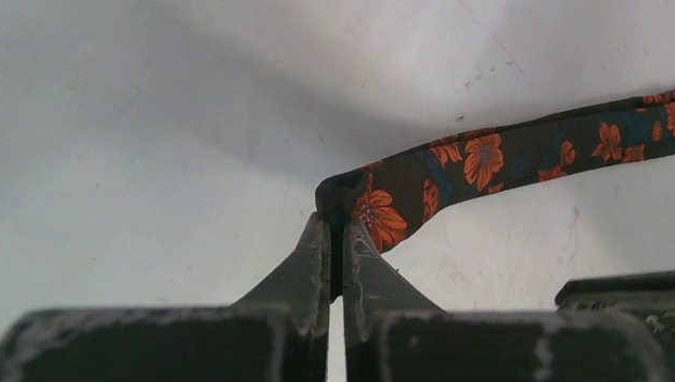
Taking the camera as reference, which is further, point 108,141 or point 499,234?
point 499,234

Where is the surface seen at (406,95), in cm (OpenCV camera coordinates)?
(3.7, -5.1, 24.3)

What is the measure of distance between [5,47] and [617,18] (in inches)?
16.36

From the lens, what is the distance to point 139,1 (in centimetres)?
16.8

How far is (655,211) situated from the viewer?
1.390 feet

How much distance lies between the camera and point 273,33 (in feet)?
0.650

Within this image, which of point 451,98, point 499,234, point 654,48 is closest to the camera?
point 451,98

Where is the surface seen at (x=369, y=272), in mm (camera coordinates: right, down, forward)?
(7, 17, 97)

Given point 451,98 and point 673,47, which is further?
point 673,47

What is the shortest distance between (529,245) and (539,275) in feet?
0.085

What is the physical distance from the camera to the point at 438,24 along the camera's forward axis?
25.3 cm

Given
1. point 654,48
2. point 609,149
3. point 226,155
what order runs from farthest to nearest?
point 654,48
point 609,149
point 226,155

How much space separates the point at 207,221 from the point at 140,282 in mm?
33

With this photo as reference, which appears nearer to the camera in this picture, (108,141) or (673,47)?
(108,141)

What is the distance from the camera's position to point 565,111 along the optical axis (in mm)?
327

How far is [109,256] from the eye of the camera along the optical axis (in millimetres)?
168

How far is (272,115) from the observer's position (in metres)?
0.200

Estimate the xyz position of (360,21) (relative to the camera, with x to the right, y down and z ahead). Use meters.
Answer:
(0.011, -0.084, 0.224)

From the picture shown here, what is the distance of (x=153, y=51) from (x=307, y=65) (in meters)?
0.067

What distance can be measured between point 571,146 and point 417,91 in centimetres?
14.9

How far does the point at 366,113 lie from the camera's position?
0.750ft

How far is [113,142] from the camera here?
166mm

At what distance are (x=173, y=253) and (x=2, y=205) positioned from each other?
0.189 ft
